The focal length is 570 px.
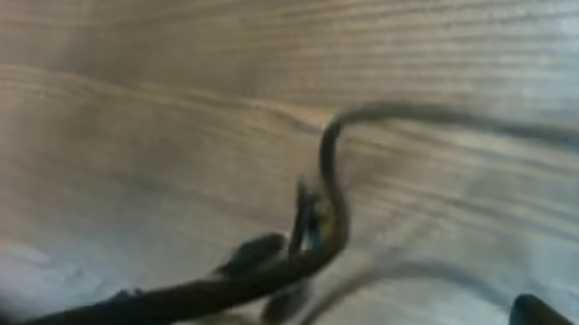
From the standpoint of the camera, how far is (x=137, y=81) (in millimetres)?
440

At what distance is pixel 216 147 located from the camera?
0.402 m

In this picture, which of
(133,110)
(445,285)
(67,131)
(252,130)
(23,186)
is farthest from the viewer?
(23,186)

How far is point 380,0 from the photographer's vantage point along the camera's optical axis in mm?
319

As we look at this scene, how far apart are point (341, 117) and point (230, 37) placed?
101 millimetres

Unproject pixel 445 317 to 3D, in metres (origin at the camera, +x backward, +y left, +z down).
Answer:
(-0.319, -0.088, 0.086)

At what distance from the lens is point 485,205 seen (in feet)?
0.980

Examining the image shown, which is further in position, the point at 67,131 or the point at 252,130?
the point at 67,131

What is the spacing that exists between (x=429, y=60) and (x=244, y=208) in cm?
16.4

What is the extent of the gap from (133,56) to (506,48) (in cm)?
28.0

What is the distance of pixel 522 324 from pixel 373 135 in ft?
0.815

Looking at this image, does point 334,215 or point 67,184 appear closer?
point 334,215

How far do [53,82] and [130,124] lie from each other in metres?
0.101

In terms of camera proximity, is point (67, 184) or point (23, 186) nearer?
point (67, 184)

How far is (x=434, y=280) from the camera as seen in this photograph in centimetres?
32.1

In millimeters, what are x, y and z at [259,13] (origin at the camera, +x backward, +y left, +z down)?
(-369, 19, -98)

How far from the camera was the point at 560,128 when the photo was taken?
0.272 meters

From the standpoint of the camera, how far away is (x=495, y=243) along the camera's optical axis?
0.298 m

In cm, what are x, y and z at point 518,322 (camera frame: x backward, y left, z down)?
(-8.9, -3.7, 2.5)

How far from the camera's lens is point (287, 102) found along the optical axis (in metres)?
0.364

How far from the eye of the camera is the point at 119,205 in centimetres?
46.6

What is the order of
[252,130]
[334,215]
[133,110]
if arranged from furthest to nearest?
[133,110] > [252,130] > [334,215]

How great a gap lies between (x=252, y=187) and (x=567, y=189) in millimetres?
198
